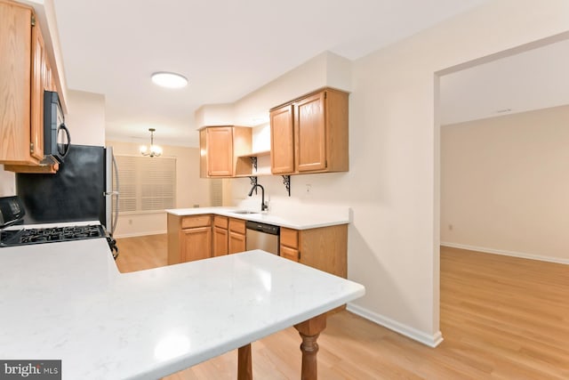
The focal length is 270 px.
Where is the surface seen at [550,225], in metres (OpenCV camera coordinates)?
(4.29, 0.57, 4.34)

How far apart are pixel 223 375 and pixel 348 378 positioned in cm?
82

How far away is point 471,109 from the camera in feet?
14.4

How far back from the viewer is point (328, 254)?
2.66m

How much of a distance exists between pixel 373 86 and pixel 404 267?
167 centimetres

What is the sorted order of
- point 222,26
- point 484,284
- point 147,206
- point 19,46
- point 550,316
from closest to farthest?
point 19,46 → point 222,26 → point 550,316 → point 484,284 → point 147,206

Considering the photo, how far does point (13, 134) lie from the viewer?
119cm

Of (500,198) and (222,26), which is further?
(500,198)

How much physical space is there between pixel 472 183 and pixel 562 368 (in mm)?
3975

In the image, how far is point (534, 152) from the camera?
448 centimetres

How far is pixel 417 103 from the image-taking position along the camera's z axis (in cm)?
223

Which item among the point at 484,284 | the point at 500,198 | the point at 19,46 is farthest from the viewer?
the point at 500,198

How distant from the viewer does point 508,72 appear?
297cm

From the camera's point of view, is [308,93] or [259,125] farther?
[259,125]

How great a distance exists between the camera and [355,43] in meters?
2.40

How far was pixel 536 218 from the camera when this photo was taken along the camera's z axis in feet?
14.7

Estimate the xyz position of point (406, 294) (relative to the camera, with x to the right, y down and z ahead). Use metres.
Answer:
(1.05, 0.89, 2.30)

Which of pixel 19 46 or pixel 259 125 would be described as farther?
pixel 259 125

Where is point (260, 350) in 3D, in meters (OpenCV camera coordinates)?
(-0.18, 1.22, 2.06)

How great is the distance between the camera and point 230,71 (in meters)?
2.95

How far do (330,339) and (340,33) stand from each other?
2.52m

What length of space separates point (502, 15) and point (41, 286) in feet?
9.49

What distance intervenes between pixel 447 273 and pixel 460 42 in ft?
10.0
